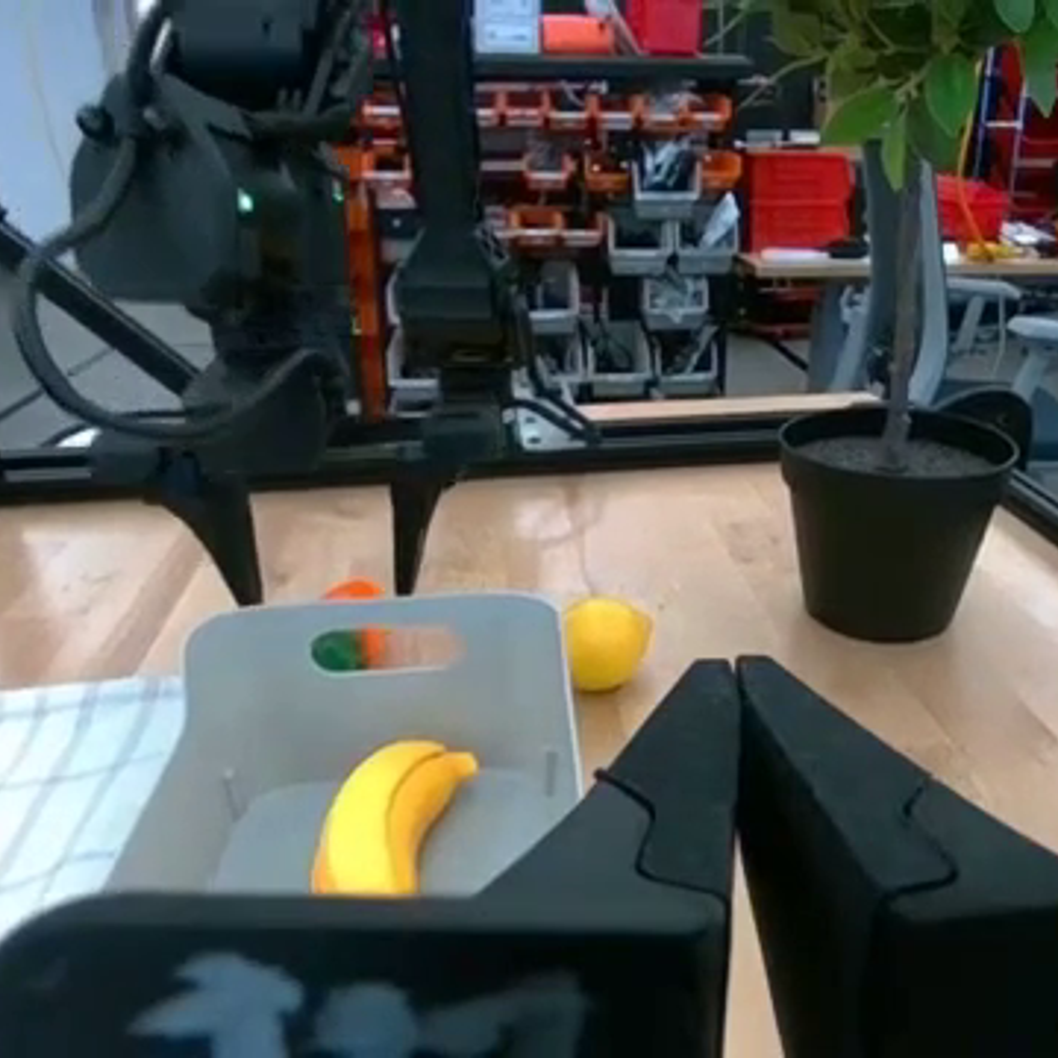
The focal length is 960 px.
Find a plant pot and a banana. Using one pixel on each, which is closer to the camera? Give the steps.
Plant pot: at (889, 527), depth: about 45.7 cm
Banana: at (401, 789), depth: about 33.7 cm
Depths: 33.7 < 45.7
Closer to the camera: banana
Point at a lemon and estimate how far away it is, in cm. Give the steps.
Location: (609, 627)
Edge pixels: (608, 601), (608, 689)
Apparent size = 689 - 601 = 88 px
Actual size: about 4.1 cm
Depth = focal length * actual size / apparent size = 960 * 4.1 / 88 = 44.7 cm
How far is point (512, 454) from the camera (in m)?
0.722
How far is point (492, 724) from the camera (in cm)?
37.9
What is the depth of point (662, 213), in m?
2.316
